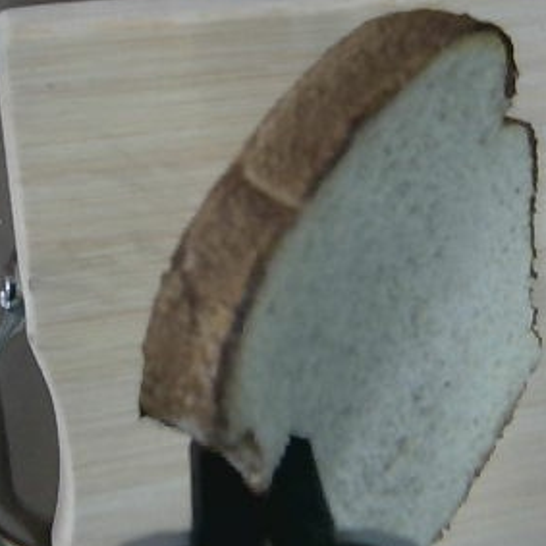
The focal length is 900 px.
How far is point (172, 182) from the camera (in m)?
0.20
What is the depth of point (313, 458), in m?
0.15
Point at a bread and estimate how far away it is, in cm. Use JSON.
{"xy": [344, 301], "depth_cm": 14.7}
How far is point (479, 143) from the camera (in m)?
0.15
